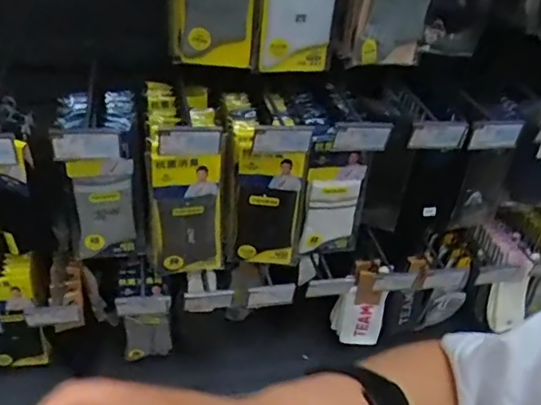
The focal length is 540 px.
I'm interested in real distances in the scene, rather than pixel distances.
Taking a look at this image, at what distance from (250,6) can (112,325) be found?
70.1 cm

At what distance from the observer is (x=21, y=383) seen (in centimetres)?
105.0

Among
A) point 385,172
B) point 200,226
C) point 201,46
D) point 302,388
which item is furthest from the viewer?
point 385,172

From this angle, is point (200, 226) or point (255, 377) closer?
point (200, 226)

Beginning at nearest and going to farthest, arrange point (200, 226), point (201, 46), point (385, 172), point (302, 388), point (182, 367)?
point (302, 388) → point (201, 46) → point (200, 226) → point (385, 172) → point (182, 367)

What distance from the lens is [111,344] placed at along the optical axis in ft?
3.569

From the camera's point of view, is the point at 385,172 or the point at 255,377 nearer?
the point at 385,172

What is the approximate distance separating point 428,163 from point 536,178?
0.255 meters

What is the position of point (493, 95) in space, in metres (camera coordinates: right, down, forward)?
(0.427, -0.206, 1.033)

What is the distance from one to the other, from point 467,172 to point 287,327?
0.498m

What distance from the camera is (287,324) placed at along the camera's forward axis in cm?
118.5

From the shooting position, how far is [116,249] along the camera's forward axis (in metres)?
0.903

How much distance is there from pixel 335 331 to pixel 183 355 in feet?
1.091

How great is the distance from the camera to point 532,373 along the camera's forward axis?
0.314 m

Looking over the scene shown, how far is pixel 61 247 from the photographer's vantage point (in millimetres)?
897

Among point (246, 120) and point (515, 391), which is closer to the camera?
point (515, 391)

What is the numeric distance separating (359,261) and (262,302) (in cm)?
23.9

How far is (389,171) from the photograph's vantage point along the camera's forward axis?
3.286 ft

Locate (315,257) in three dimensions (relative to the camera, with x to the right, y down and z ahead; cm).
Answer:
(8.3, 10.1, 99.4)

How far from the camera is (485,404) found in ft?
1.078

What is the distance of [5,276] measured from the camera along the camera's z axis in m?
0.938

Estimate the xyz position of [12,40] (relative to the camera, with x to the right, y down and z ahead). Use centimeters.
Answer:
(-38.8, -24.4, 81.0)

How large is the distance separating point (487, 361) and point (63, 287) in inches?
30.68
